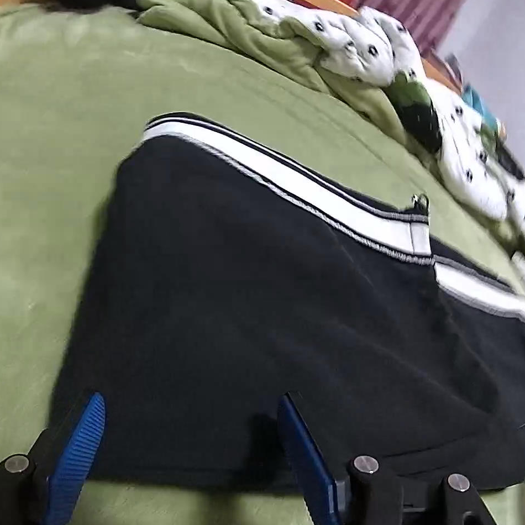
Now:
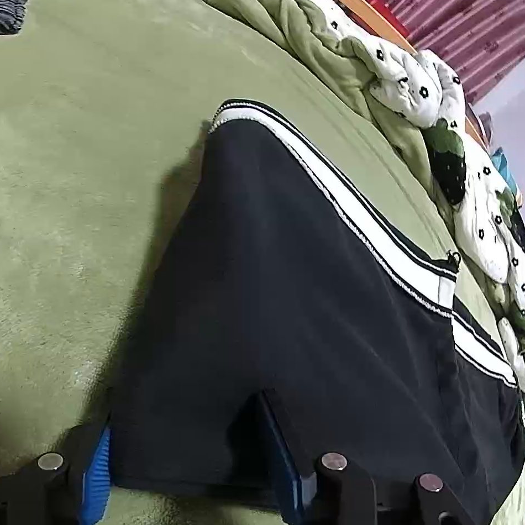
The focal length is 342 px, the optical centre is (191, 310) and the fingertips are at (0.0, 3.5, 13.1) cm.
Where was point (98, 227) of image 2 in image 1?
[43, 268]
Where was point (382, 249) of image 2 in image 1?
[338, 214]
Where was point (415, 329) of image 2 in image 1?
[391, 283]
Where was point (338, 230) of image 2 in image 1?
[281, 210]
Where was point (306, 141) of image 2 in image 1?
[231, 134]
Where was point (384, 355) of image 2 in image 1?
[351, 317]
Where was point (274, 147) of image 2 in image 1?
[189, 152]
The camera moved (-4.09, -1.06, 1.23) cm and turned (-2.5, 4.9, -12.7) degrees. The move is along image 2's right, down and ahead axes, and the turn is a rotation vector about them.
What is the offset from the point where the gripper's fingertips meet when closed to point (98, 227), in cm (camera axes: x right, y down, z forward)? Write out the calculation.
Same point in image 1: (43, 268)
Lens distortion: too large to triangulate
Depth ≈ 13.9 cm
Right of the camera ≈ -4.0 cm
Down from the camera ≈ -3.6 cm
From the fingertips = (right, down, depth) - fingertips = (-4.0, -3.6, 13.9) - (0.0, 3.5, 13.1) = (-4.0, -7.1, 0.8) cm
Would closing now pinch that exact spot? no
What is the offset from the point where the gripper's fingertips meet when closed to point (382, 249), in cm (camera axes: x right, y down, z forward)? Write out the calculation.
Same point in image 1: (338, 214)
Lens distortion: too large to triangulate
Depth ≈ 23.0 cm
Right of the camera ≈ 14.7 cm
Down from the camera ≈ -4.7 cm
From the fingertips = (right, down, depth) - fingertips = (14.7, -4.7, 23.0) - (0.0, 3.5, 13.1) = (14.7, -8.2, 9.9) cm
Would closing now pinch that exact spot? no
